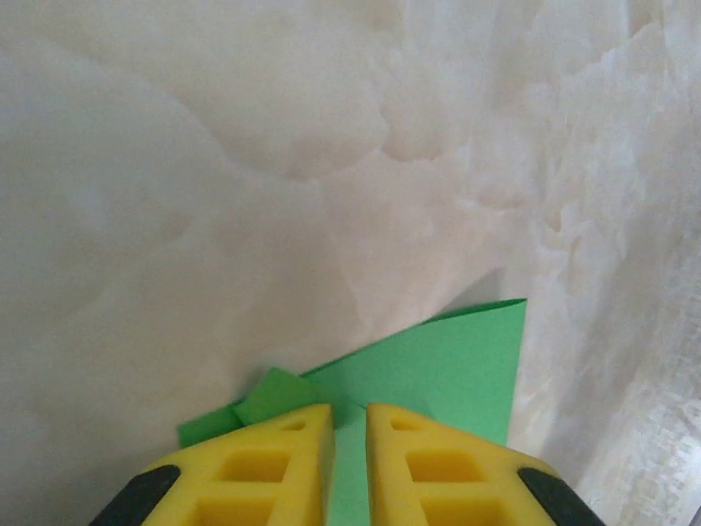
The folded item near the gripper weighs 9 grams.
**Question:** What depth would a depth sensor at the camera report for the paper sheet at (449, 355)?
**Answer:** 116mm from the camera.

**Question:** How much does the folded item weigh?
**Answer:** The folded item weighs 9 grams.

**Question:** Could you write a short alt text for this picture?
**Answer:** A gripper's two jaws reach over a folded green piece of paper on a pale, marbled surface.

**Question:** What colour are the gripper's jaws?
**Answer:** Yellow, with black parts

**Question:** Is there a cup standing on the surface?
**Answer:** No, there is no cup in view.

